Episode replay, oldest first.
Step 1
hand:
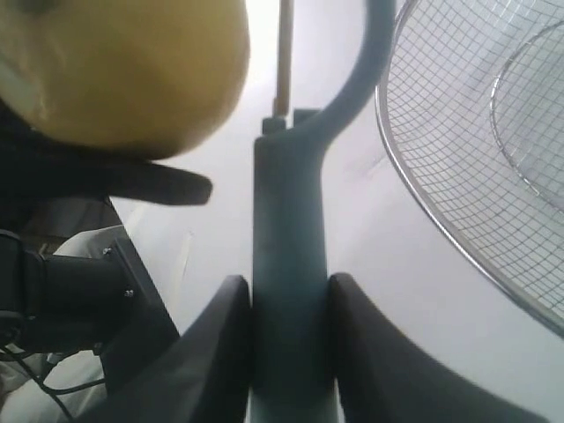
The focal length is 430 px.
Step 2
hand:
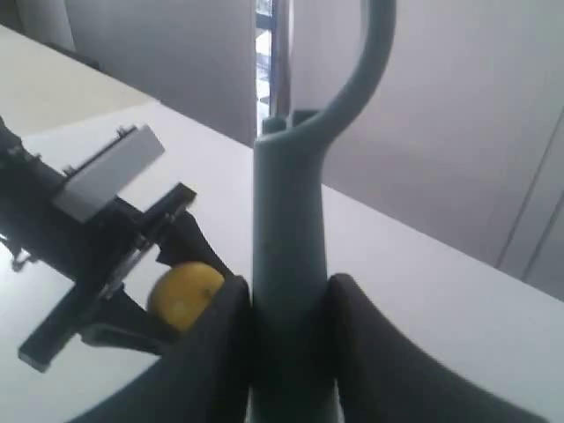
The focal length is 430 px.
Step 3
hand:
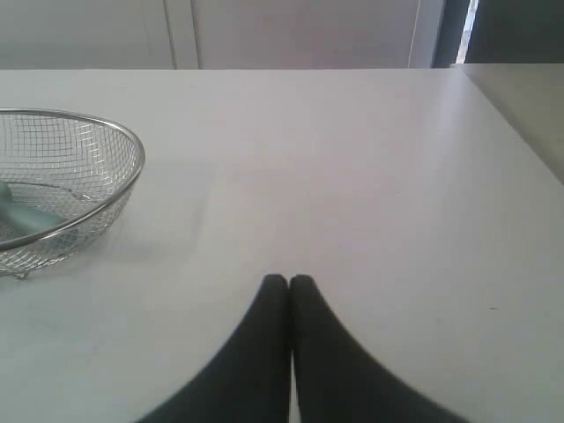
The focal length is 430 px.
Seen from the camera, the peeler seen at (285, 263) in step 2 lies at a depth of 10 cm.
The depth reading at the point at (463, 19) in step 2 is 99 cm.
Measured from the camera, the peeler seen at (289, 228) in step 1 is 10 cm away.
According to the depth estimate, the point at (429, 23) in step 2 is 105 cm from the camera.
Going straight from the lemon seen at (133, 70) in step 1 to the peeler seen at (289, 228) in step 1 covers 5 cm.
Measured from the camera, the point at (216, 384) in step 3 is 7 cm away.
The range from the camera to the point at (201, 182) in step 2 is 90 cm.
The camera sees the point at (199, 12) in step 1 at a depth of 9 cm.
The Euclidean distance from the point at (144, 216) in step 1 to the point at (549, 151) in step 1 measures 42 cm.
